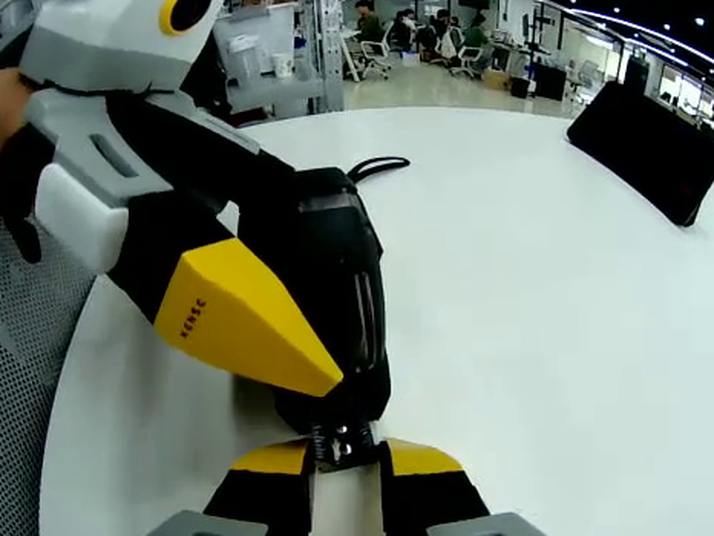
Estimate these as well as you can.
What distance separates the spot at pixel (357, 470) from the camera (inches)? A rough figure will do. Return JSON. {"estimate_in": 4}
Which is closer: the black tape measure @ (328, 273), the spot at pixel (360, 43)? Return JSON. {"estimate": "black tape measure @ (328, 273)"}
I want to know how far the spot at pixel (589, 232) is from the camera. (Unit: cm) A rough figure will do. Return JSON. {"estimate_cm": 23}
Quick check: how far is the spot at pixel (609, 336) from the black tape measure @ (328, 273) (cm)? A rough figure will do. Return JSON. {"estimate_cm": 18}
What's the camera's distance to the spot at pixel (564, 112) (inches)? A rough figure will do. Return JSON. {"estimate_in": 131}
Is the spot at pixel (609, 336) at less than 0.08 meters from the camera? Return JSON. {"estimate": false}
